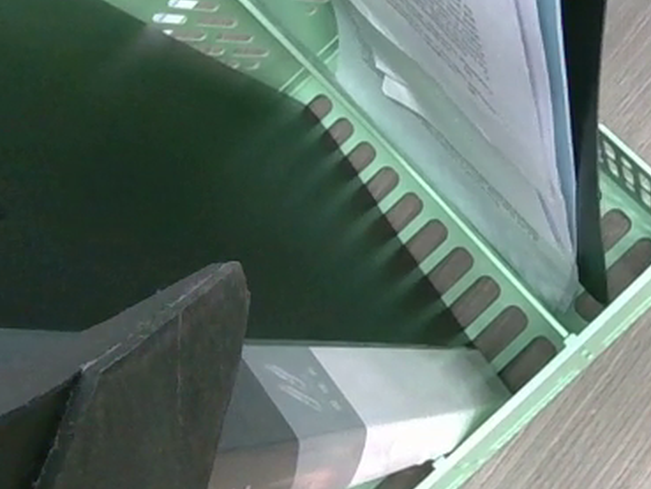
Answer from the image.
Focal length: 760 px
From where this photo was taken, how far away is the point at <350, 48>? Roughly 45.1 cm.
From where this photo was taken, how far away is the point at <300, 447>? Roughly 21.8 cm.
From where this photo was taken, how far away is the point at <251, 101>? Roughly 41.3 cm.
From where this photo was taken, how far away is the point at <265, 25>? Roughly 43.0 cm.
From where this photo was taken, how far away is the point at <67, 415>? Roughly 9.1 cm.
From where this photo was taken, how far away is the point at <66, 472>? Roughly 9.1 cm.
